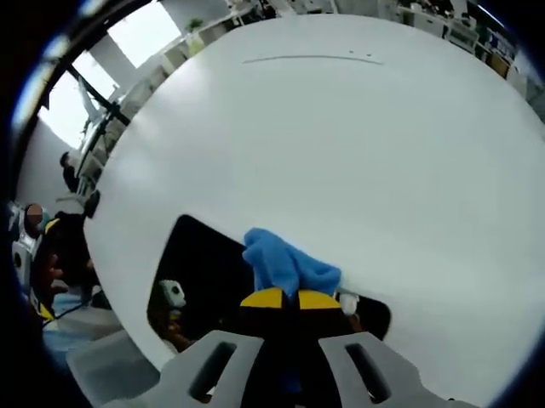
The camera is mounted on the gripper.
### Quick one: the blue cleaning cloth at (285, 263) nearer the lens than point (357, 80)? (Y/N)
Y.

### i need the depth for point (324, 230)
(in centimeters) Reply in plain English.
The depth of point (324, 230) is 14.2 centimeters.

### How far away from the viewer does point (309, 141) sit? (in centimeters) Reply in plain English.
From the lens, point (309, 141) is about 17.6 centimeters away.

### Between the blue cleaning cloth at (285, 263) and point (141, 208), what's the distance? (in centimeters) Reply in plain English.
The segment joining the blue cleaning cloth at (285, 263) and point (141, 208) has a length of 24.2 centimeters.

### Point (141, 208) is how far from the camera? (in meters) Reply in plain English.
The camera is separated from point (141, 208) by 0.215 meters.

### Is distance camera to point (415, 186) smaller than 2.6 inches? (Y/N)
N.

